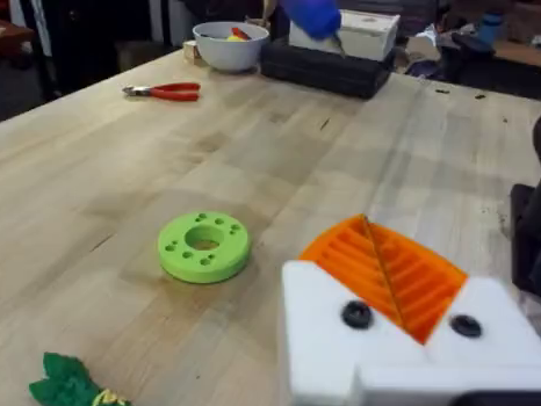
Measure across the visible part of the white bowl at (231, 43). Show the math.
Actual size: about 12.8 cm
Edges: (196, 46), (261, 46)
Size in the image = 261 - 196 = 65 px
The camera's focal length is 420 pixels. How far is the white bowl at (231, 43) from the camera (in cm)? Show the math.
Distance = focal length * actual size / size in the image = 420 * 12.8 / 65 = 82.7 cm
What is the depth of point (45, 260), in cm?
40.3
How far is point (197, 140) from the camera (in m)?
0.62
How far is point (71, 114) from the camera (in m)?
0.67
